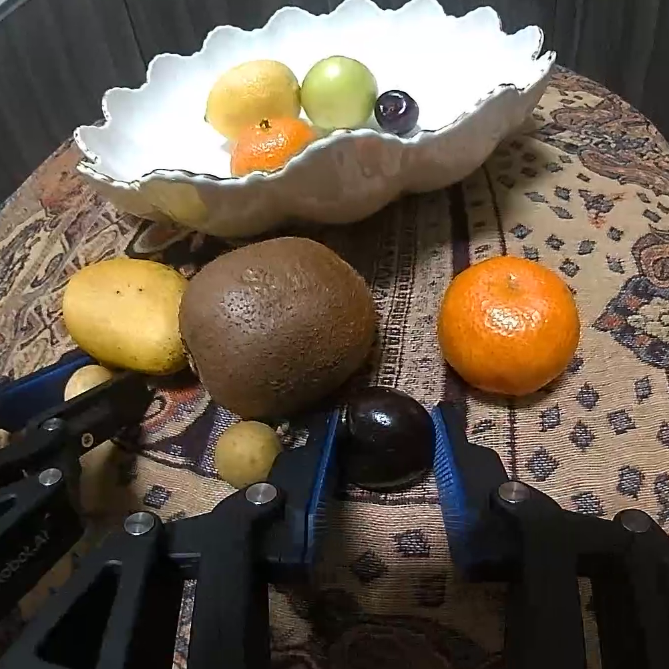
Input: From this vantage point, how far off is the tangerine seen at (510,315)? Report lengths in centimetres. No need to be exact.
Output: 11 cm
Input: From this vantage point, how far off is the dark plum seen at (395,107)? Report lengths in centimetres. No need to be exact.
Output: 22 cm
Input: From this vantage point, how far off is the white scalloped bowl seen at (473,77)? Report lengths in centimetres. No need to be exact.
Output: 24 cm
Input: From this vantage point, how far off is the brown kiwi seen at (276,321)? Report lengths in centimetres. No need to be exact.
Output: 11 cm
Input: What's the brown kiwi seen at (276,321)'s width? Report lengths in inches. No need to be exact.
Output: 2 in
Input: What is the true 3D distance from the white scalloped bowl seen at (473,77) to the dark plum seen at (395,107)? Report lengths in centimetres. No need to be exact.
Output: 7 cm
